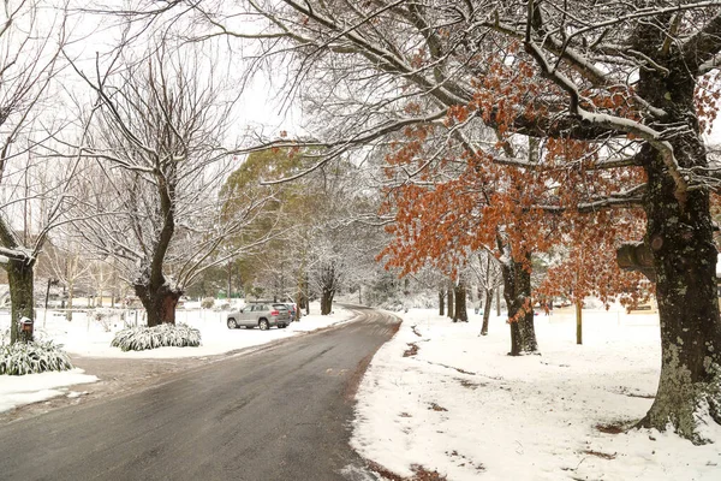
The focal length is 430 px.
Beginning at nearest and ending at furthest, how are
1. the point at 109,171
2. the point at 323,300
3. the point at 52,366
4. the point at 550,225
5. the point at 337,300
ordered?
the point at 550,225 → the point at 52,366 → the point at 109,171 → the point at 323,300 → the point at 337,300

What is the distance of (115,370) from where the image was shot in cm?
1028

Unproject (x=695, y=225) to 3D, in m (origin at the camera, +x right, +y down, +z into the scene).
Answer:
(4.05, -0.18, 5.21)

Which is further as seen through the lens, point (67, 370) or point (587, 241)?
point (67, 370)

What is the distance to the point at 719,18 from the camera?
5.12 metres

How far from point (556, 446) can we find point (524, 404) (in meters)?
2.07

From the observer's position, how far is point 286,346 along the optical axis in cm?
1600

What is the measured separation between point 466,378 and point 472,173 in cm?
536

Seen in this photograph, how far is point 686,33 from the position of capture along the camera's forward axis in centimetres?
586

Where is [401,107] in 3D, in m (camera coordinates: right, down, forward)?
(0.84, -2.68, 8.69)

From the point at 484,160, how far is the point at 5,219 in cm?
1188

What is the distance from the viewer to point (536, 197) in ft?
21.8

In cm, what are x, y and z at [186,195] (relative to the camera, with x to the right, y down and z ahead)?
(-571, -148, 1417)

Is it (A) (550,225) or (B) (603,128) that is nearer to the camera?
(B) (603,128)

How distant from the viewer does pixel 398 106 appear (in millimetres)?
8602

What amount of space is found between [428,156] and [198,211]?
977 cm

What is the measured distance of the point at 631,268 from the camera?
638cm

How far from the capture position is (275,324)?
973 inches

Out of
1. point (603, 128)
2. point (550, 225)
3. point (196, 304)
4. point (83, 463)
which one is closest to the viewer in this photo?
point (83, 463)

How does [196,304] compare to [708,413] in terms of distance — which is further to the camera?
[196,304]

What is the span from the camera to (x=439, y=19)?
18.3ft

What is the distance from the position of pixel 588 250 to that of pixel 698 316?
316 centimetres

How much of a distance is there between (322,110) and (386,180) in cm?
358
